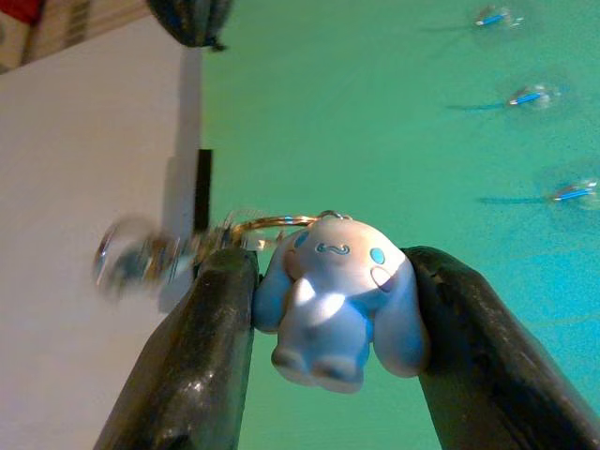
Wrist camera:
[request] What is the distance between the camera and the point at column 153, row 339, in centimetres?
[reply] 6.8 cm
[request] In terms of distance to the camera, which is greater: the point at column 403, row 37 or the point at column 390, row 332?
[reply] The point at column 403, row 37
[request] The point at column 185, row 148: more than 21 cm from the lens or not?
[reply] Yes
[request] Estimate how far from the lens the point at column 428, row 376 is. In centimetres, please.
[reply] 8.0 cm
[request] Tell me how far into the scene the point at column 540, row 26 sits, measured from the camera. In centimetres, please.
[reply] 32.8 cm
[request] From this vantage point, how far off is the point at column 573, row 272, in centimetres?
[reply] 25.9 cm
